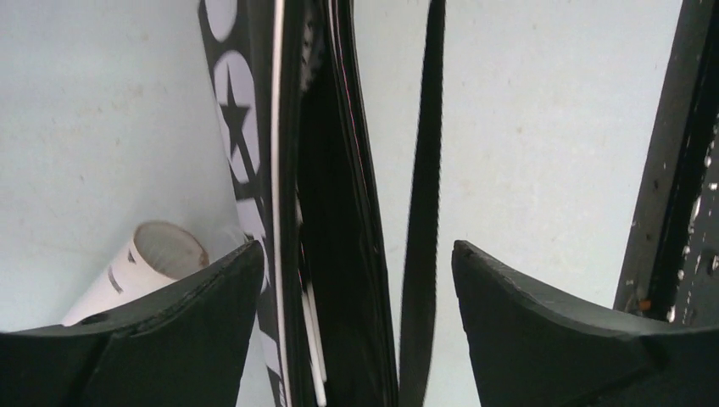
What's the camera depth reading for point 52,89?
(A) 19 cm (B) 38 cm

(B)

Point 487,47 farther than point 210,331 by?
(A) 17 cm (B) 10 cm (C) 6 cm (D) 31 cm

(A)

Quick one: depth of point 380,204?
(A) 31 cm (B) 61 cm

(A)

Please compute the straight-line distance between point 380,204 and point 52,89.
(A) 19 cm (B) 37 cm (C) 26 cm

(B)

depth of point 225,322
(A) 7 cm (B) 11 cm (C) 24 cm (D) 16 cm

(B)

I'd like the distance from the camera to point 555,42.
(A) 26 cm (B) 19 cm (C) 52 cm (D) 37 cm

(A)

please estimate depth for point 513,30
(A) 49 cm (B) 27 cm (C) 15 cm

(B)

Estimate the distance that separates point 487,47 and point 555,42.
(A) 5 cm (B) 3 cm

(A)

